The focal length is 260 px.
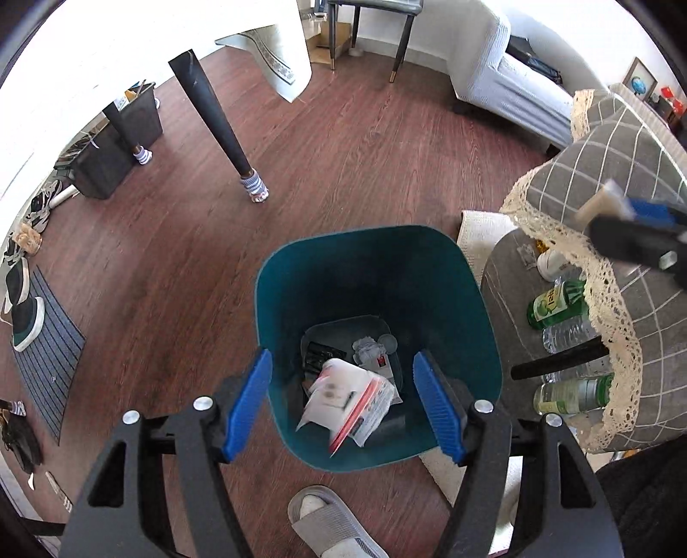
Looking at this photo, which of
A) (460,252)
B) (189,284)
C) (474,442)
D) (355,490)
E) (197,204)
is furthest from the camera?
(197,204)

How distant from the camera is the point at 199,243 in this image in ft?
1.848

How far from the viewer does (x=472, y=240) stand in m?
0.585

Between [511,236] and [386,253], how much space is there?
1.188 ft

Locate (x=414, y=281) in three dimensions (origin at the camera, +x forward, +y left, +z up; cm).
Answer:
(36.6, -10.3, 0.5)

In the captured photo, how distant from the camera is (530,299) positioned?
42.7cm

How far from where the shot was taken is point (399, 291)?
1.366 feet

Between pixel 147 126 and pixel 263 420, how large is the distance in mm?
996

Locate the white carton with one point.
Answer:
(344, 399)

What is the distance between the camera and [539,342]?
0.395m

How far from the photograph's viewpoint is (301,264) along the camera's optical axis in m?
0.292

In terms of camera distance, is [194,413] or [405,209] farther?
[405,209]

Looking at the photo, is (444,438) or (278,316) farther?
(278,316)

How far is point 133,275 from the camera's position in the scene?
20.32 inches

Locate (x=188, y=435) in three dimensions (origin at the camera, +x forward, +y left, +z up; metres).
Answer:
(0.057, 0.044, -0.043)

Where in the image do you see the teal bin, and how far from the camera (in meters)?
(378, 274), 0.372 meters

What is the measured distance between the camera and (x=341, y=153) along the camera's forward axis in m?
0.709

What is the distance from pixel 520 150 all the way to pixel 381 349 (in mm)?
1091

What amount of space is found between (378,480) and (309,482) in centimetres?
13.3
